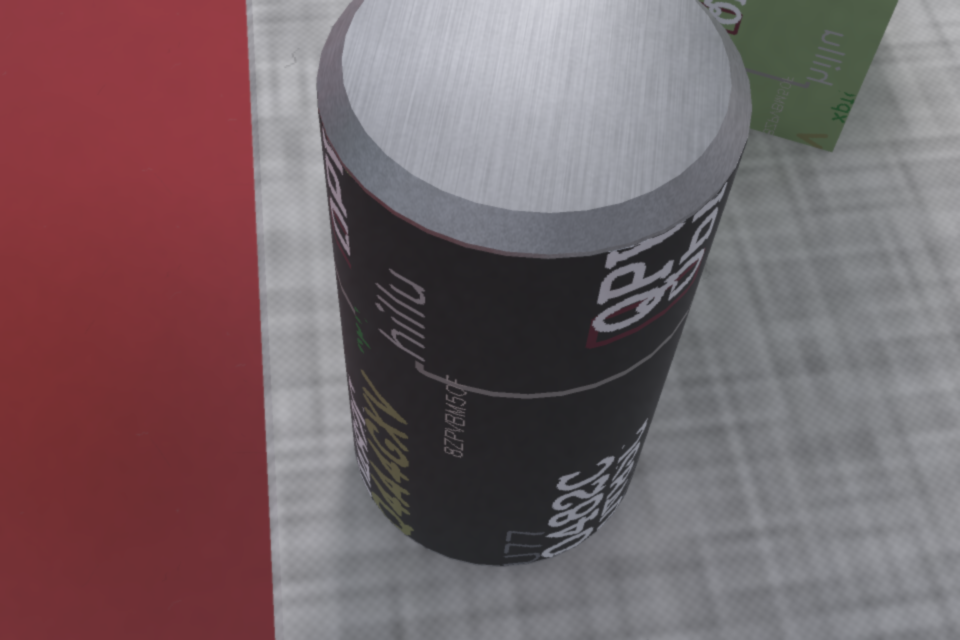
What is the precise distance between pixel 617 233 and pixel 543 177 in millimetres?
13

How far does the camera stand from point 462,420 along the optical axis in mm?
201

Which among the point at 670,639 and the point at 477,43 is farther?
the point at 670,639

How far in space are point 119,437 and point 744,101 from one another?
0.970 metres

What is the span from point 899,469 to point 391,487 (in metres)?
0.122

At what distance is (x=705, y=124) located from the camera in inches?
6.60

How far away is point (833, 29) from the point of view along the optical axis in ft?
0.972

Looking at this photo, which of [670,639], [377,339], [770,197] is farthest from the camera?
[770,197]

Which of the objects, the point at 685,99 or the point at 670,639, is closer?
the point at 685,99

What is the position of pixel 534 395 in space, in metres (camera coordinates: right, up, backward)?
(0.009, -0.012, -0.191)

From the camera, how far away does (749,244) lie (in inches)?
12.23

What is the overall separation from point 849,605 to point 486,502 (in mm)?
90

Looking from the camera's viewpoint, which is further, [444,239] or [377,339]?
[377,339]

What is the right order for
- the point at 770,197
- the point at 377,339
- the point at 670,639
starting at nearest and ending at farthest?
the point at 377,339 → the point at 670,639 → the point at 770,197

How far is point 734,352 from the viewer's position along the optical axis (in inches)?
11.48

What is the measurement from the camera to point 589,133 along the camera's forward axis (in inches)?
6.52

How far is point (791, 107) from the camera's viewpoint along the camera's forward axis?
0.321 m

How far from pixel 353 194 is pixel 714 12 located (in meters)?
0.170

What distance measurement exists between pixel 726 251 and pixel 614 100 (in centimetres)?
14.8

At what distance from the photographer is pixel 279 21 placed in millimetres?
350

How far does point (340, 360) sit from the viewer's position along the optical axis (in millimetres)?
286

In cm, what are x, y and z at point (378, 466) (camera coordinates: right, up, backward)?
(-2.1, -3.0, -24.0)

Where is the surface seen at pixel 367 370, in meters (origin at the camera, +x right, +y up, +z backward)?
(-0.020, -0.009, -0.210)
